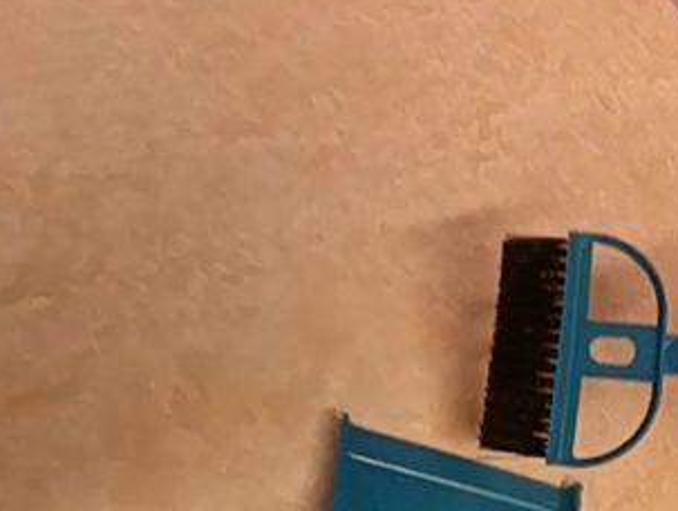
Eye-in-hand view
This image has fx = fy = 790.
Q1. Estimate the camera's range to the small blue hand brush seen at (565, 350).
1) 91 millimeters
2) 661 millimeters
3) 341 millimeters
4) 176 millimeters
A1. 3) 341 millimeters

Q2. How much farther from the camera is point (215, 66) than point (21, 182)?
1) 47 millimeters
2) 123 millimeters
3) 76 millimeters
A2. 3) 76 millimeters

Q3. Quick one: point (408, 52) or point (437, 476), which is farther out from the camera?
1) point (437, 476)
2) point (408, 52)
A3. 2) point (408, 52)

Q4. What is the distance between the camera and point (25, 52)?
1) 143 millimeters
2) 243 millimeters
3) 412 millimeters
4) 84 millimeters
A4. 3) 412 millimeters

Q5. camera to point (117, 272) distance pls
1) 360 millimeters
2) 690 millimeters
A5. 1) 360 millimeters

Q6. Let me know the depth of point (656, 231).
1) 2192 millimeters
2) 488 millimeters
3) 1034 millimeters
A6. 2) 488 millimeters

